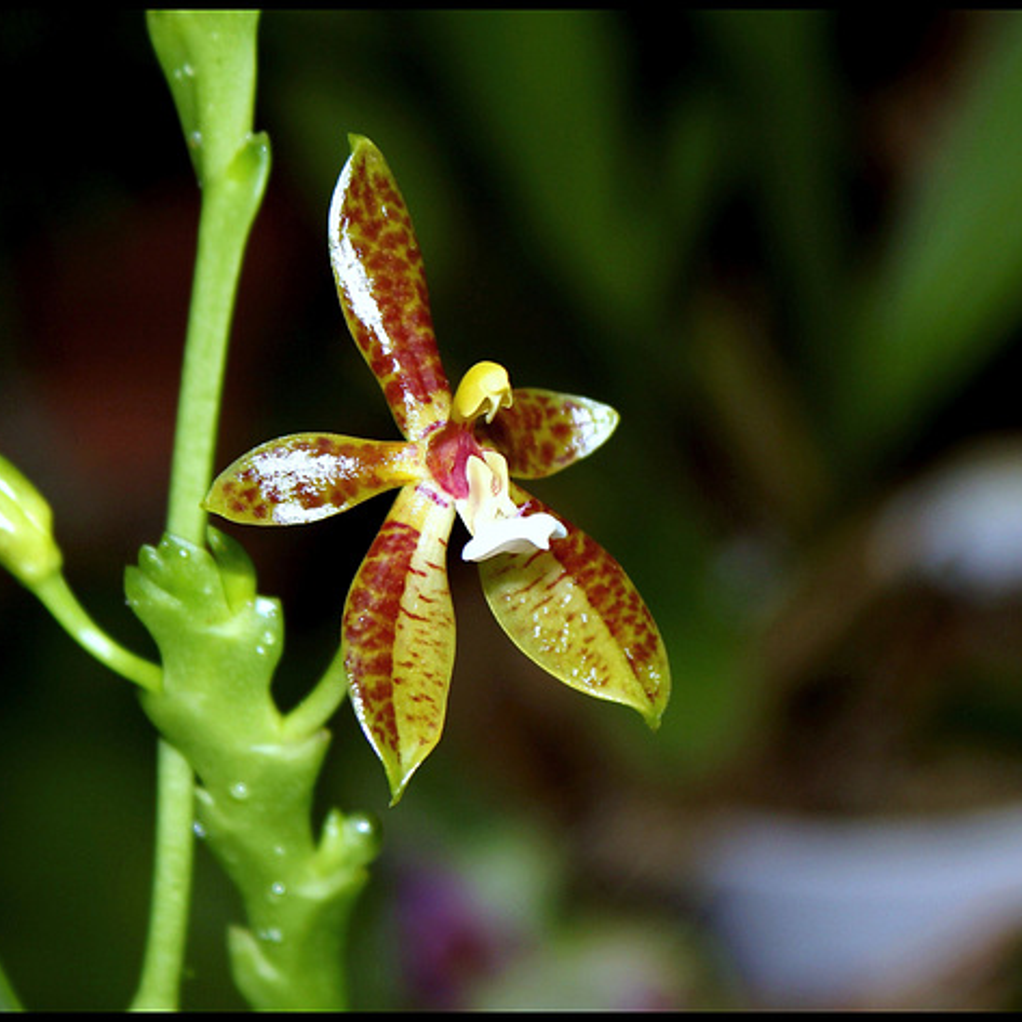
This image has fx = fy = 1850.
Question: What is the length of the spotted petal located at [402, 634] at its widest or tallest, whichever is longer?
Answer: About 2 centimeters.

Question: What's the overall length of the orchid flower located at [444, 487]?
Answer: I make the orchid flower located at [444, 487] about 5 centimeters.

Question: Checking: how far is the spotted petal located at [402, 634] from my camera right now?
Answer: Roughly 13 centimeters from the viewpoint.

